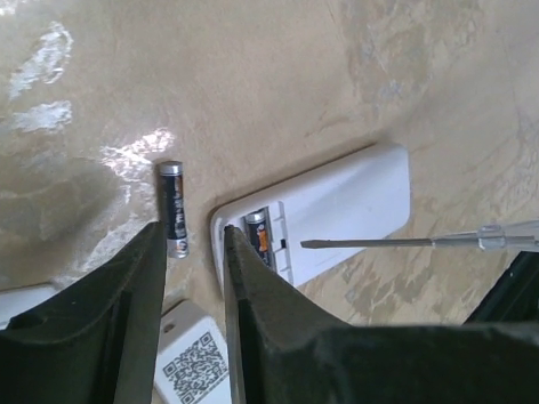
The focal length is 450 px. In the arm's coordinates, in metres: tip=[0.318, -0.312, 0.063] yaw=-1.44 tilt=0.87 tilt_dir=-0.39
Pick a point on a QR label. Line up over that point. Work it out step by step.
QR label: pixel (196, 371)
Spot straight below the gripper: (137, 205)
Gap right in the image ~ 0.020 m
Gap up in the image ~ -0.073 m
Image right, in the arm's axes = (cos(yaw), sin(yaw)) = (cos(-1.44), sin(-1.44)) = (0.130, -0.991)
Image up, in the arm's axes = (-sin(yaw), cos(yaw)) = (0.991, 0.130)
Move = gap right * image right + gap up * image up = 0.020 * (0.130, -0.991) + (-0.073) * (0.991, 0.130) = (-0.070, -0.029) m
New position = tip + move = (0.318, -0.312) + (-0.070, -0.029) = (0.248, -0.341) m
Length of the move = sqrt((-0.070)**2 + (-0.029)**2) = 0.076 m
Lined up before the move (within 0.02 m)? 0.076 >= 0.02, so no
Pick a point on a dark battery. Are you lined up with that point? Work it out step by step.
Dark battery: pixel (171, 169)
Spot straight below the gripper: (137, 205)
Gap right in the image ~ 0.014 m
Gap up in the image ~ 0.015 m
Image right, in the arm's axes = (cos(yaw), sin(yaw)) = (cos(-1.44), sin(-1.44)) = (0.130, -0.991)
Image up, in the arm's axes = (-sin(yaw), cos(yaw)) = (0.991, 0.130)
Move = gap right * image right + gap up * image up = 0.014 * (0.130, -0.991) + 0.015 * (0.991, 0.130) = (0.017, -0.012) m
New position = tip + move = (0.318, -0.312) + (0.017, -0.012) = (0.335, -0.324) m
Length of the move = sqrt(0.017**2 + (-0.012)**2) = 0.021 m
Lined up (within 0.02 m)? 0.021 >= 0.02, so no
